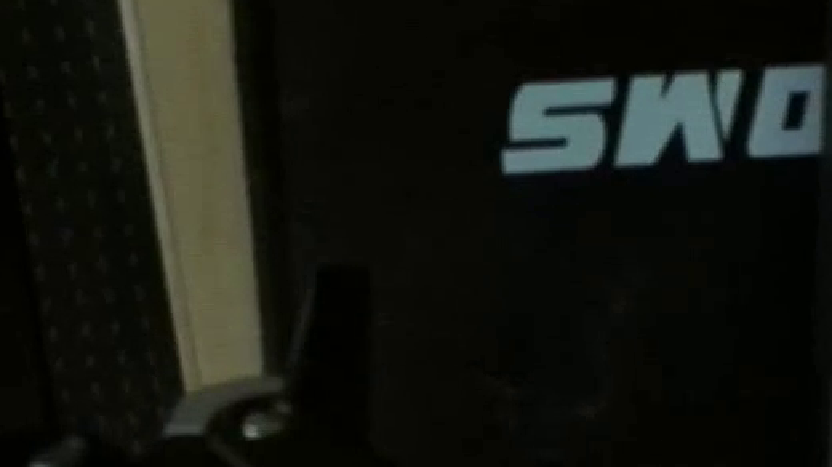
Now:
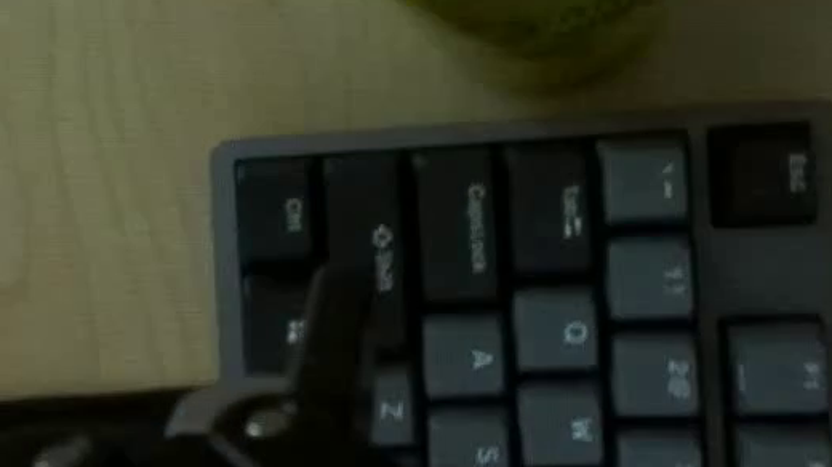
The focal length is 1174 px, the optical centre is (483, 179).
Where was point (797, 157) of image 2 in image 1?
out of view
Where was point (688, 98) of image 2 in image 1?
out of view
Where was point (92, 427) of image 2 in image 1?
out of view
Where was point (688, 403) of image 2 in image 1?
out of view
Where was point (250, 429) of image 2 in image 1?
on the gripper
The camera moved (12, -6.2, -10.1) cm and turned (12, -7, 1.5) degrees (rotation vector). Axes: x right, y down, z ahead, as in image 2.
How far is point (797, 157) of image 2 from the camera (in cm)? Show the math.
Match in image 1: out of view, so can't triangulate
Depth by eye: about 22.4 cm
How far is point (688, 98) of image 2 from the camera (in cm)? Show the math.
Match in image 1: out of view, so can't triangulate
Depth by eye: about 26.0 cm
